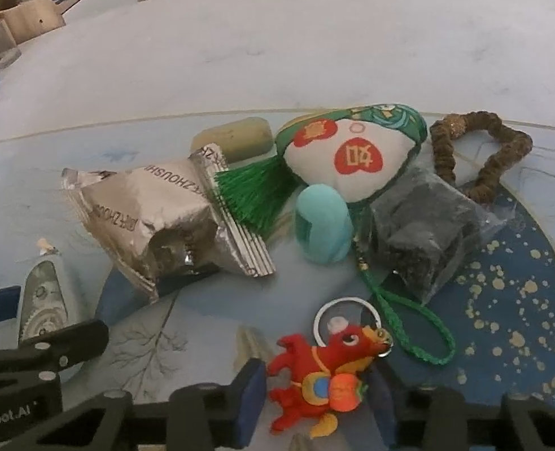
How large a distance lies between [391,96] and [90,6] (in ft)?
2.315

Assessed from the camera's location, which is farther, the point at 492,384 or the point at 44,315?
the point at 44,315

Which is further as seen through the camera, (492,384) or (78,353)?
(78,353)

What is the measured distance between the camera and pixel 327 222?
17.7 cm

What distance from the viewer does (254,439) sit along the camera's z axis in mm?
154

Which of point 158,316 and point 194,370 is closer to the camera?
point 194,370

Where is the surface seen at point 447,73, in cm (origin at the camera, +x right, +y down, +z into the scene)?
(12.3, -11.6, 28.2)

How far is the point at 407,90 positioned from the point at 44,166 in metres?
0.294

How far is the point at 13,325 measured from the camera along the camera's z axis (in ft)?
0.721

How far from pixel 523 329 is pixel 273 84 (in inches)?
9.49

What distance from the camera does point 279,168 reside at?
23.6 cm

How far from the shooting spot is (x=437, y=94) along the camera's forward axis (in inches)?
10.56

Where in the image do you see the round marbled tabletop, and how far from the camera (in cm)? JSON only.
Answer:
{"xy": [328, 38], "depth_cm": 34.3}

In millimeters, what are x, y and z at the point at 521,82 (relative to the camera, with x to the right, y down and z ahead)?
(178, -113, 264)

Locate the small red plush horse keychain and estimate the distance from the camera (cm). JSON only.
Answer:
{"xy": [322, 382], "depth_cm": 14.7}

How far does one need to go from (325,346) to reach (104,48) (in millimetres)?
464

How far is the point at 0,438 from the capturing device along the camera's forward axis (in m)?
0.107

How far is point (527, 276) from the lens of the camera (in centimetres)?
17.2

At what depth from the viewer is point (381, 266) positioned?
0.183m
